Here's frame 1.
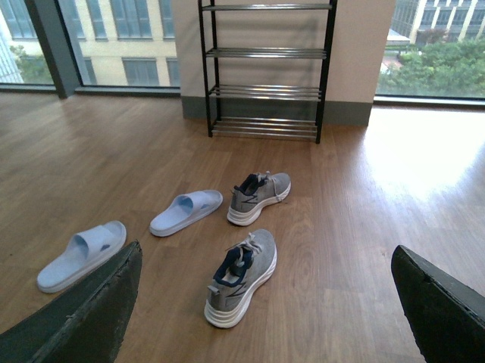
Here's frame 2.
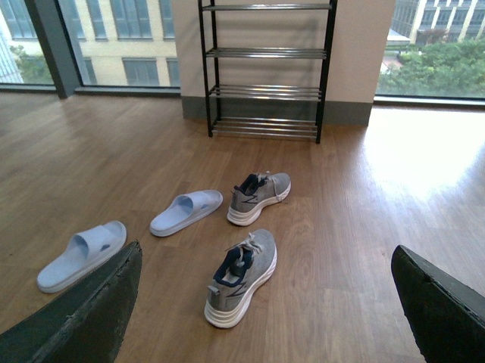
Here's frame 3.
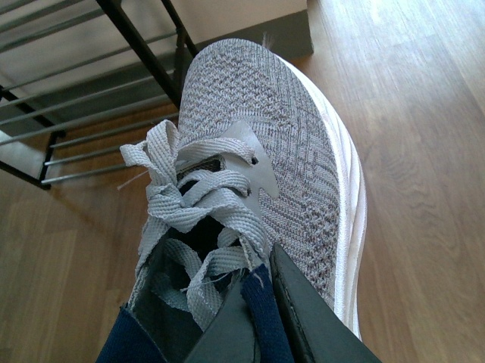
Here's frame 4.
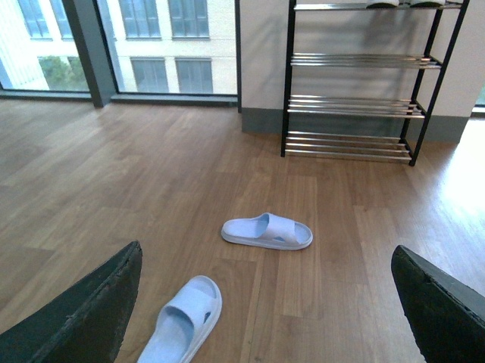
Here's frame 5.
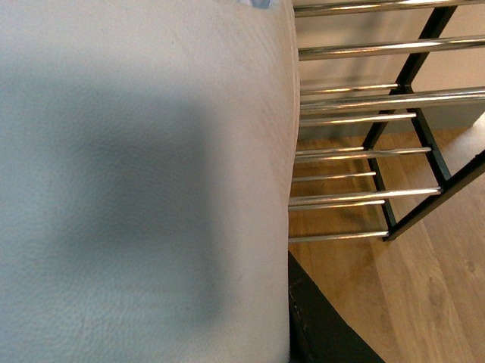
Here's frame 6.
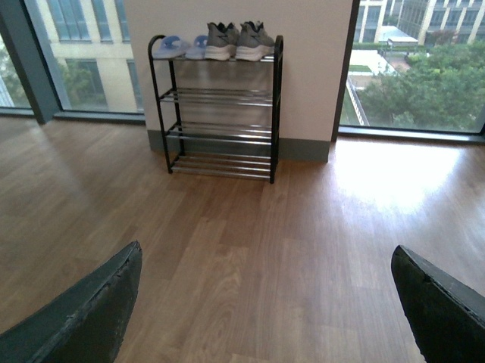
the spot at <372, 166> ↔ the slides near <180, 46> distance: 102.7 cm
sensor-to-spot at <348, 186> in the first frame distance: 104.6 cm
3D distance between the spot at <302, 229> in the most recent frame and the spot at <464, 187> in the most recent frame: 79.6 cm
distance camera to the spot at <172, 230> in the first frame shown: 85.5 cm
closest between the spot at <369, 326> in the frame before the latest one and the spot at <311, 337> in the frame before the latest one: the spot at <311, 337> in the frame before the latest one
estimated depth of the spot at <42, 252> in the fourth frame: 79.9 cm
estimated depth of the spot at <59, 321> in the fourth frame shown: 6.3 cm
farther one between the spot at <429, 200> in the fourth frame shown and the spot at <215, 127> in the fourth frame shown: the spot at <215, 127> in the fourth frame shown
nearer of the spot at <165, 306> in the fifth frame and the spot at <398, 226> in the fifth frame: the spot at <165, 306> in the fifth frame
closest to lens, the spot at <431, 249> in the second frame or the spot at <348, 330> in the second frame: the spot at <348, 330> in the second frame
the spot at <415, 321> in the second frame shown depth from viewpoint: 8.7 cm
